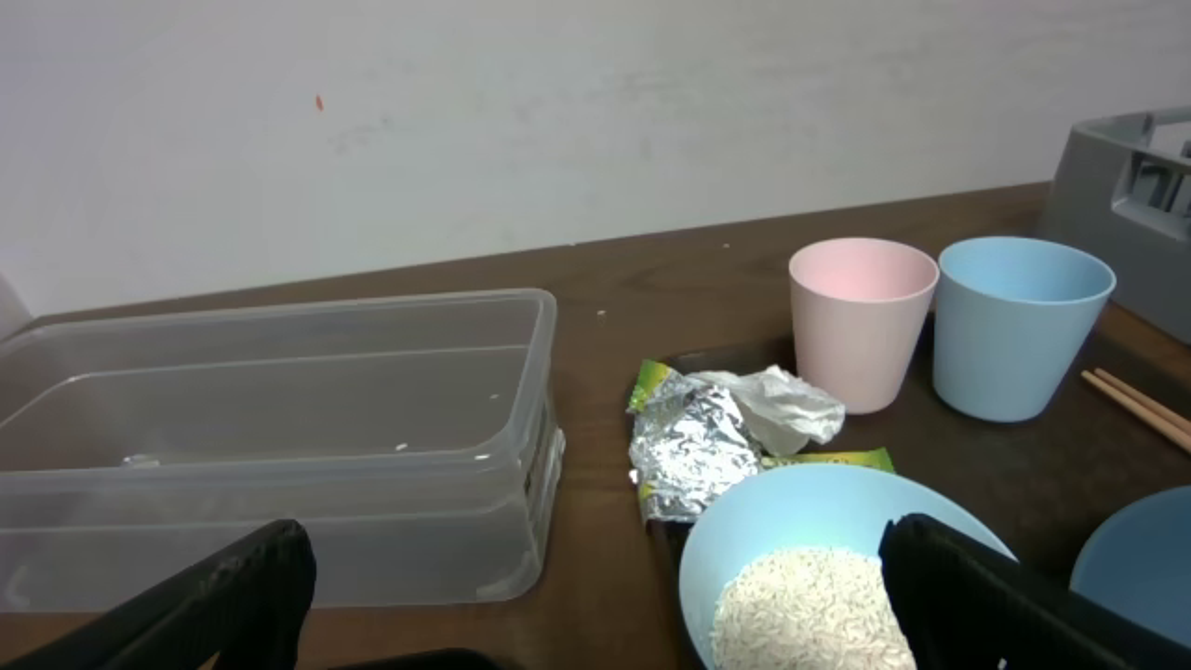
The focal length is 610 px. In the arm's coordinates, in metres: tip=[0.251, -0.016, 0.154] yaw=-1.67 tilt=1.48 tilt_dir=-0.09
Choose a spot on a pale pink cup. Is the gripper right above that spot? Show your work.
Pale pink cup: pixel (862, 280)
Spot straight below the gripper: below the picture
Error right in the picture: about 0.148 m
Error up in the picture: about 0.258 m
Picture right, in the arm's axes = (cos(yaw), sin(yaw)) = (cos(-1.67), sin(-1.67)) = (-0.099, -0.995)
Picture up, in the arm's axes = (-sin(yaw), cos(yaw)) = (0.995, -0.099)
Move = error right * picture right + error up * picture up = 0.148 * (-0.099, -0.995) + 0.258 * (0.995, -0.099) = (0.242, -0.173) m
New position = tip + move = (0.251, -0.016) + (0.242, -0.173) = (0.493, -0.189) m
Length of the move = sqrt(0.242^2 + (-0.173)^2) = 0.297 m
Lined up (within 0.02 m)? 0.297 >= 0.02, so no
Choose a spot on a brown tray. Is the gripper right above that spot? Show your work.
Brown tray: pixel (1044, 473)
Spot straight below the gripper: below the picture
Error right in the picture: about 0.211 m
Error up in the picture: about 0.158 m
Picture right, in the arm's axes = (cos(yaw), sin(yaw)) = (cos(-1.67), sin(-1.67)) = (-0.099, -0.995)
Picture up, in the arm's axes = (-sin(yaw), cos(yaw)) = (0.995, -0.099)
Move = error right * picture right + error up * picture up = 0.211 * (-0.099, -0.995) + 0.158 * (0.995, -0.099) = (0.136, -0.226) m
New position = tip + move = (0.251, -0.016) + (0.136, -0.226) = (0.387, -0.242) m
Length of the move = sqrt(0.136^2 + (-0.226)^2) = 0.264 m
Lined up (within 0.02 m)? 0.264 >= 0.02, so no
